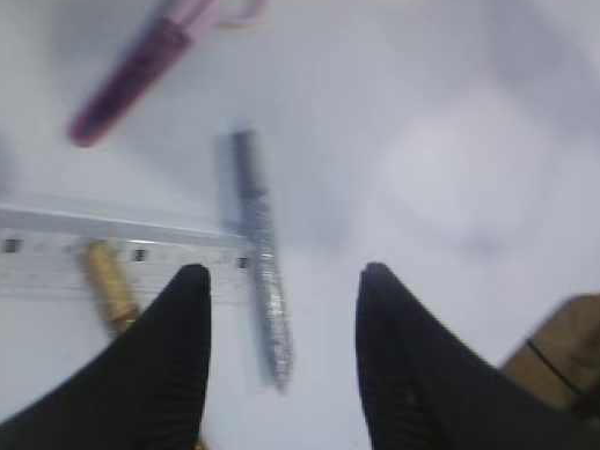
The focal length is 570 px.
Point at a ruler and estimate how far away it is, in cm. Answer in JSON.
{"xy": [15, 253], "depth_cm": 22.7}
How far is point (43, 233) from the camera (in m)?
0.233
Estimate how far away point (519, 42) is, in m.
0.389
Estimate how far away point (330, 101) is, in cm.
31.1
